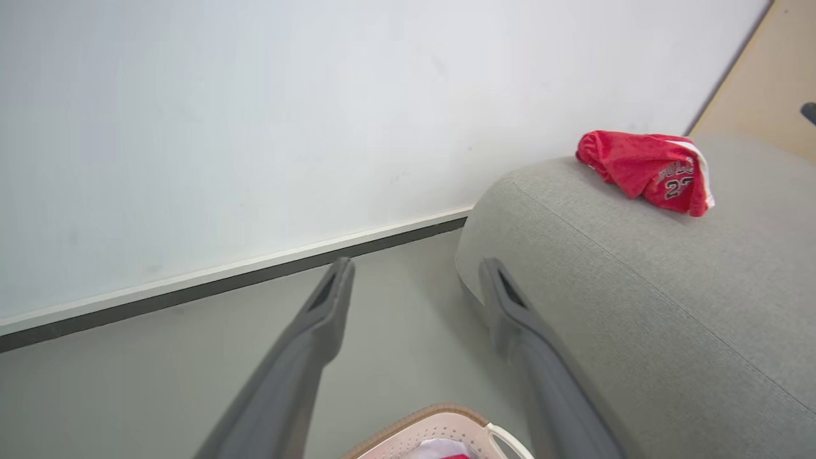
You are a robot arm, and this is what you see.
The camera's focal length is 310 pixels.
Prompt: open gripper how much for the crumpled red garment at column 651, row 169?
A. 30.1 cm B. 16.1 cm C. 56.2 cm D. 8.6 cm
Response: D

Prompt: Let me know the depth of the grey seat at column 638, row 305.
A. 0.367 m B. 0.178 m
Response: A

